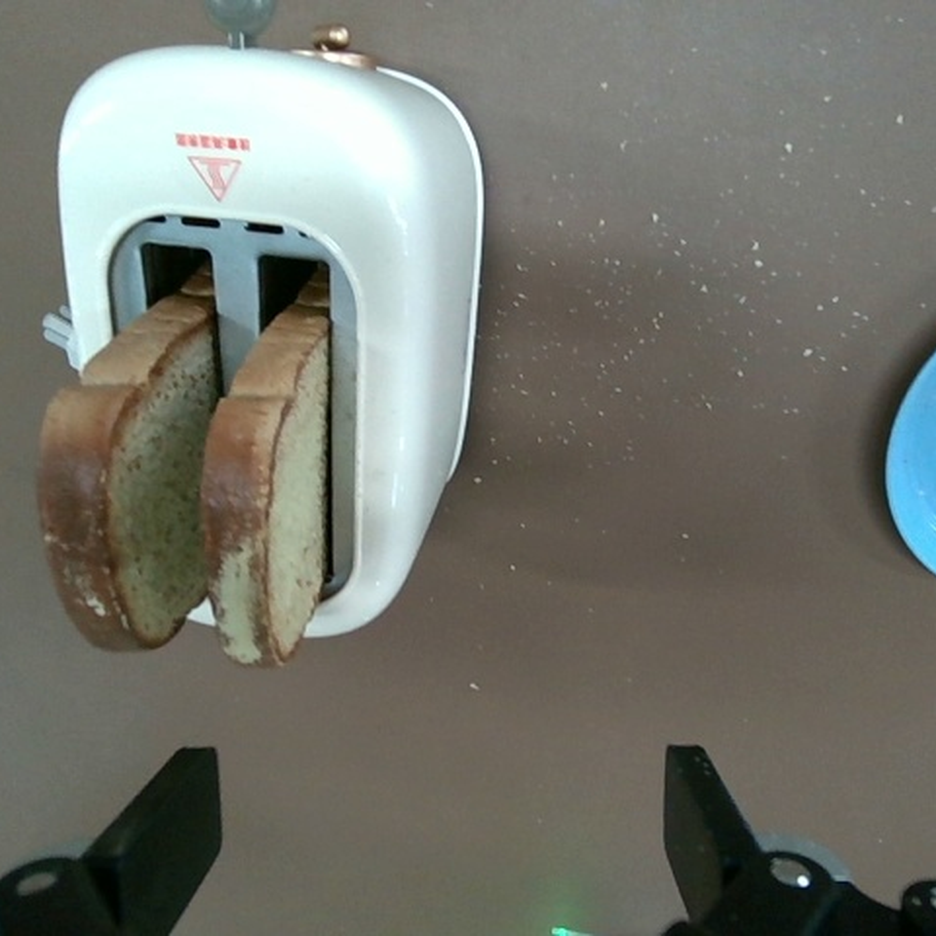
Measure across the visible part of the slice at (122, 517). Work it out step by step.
Physical size ≈ 10.6 cm
Endpoints: (114, 648), (136, 320)
Size in pixels = √((136 − 114)² + (648 − 320)²) = 329 px
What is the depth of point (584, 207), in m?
0.387
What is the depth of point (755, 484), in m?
0.442
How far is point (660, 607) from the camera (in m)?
0.483
